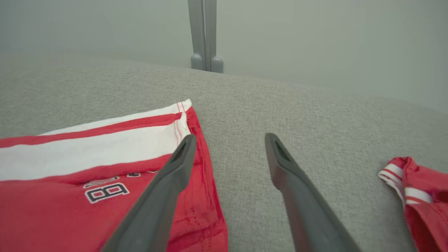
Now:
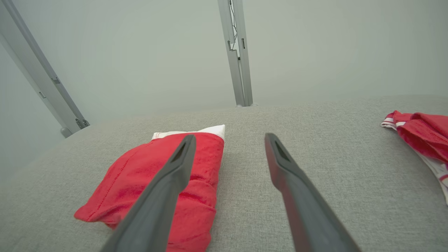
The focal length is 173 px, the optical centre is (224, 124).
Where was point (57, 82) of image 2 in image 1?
out of view
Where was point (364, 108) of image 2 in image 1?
[358, 124]
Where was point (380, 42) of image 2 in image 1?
[400, 13]
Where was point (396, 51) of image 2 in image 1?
[412, 31]
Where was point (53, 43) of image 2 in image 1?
out of view
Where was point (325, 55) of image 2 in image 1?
[326, 9]
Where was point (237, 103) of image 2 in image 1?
[194, 52]
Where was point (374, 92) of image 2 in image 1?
[362, 76]
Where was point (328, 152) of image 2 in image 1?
[283, 231]
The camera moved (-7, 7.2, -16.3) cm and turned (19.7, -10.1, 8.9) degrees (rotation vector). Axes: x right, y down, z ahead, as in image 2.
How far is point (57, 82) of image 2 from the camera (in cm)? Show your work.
In image 1: out of view, so can't triangulate
Depth by eye: about 93.2 cm
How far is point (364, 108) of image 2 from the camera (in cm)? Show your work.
In image 1: (358, 124)
Lens distortion: small
With the camera's turn undone = (358, 124) rotated by (-19.7, 10.1, -8.9) degrees = (426, 162)
Shift in x = 426 - 364 = 62 px
Pixels from centre = 426 - 224 = 202 px
Depth = (focal length * move right - pixels from centre * move ahead) / shift = (173 * (-7) - 202 * (-16.3)) / 62 = (-1211 - (-3292.6)) / 62 = 2081.6 / 62 = 33.6 cm
